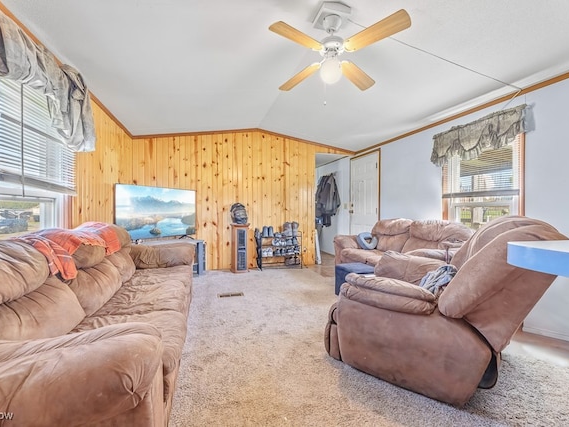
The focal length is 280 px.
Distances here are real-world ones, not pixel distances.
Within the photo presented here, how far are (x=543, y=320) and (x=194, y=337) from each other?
296cm

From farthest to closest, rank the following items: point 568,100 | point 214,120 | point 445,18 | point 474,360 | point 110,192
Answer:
point 214,120 → point 110,192 → point 568,100 → point 445,18 → point 474,360

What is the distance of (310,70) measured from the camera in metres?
2.24

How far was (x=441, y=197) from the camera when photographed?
12.3 feet

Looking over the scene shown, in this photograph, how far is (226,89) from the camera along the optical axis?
311cm

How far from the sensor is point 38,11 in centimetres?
164

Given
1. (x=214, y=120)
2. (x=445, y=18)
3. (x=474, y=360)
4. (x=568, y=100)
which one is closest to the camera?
(x=474, y=360)

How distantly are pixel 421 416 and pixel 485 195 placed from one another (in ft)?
8.74

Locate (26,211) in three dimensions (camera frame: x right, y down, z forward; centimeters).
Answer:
(-189, -1, 200)

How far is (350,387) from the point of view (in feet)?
5.32

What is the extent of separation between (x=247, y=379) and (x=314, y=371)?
0.42m

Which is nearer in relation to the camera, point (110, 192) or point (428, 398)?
point (428, 398)

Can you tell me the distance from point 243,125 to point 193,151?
0.94 m

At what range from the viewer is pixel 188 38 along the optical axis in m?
2.10

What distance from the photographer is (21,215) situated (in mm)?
1949

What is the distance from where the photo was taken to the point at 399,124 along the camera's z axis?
3946 millimetres

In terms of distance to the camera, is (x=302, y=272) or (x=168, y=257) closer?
(x=168, y=257)

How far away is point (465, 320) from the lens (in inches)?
56.6

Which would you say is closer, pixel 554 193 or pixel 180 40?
pixel 180 40

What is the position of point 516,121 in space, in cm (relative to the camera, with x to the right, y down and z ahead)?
(220, -87, 272)

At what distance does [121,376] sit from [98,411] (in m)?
0.10

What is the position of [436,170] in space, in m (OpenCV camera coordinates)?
(2.03, -0.57, 3.80)

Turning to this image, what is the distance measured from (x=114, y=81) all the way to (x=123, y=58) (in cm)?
46
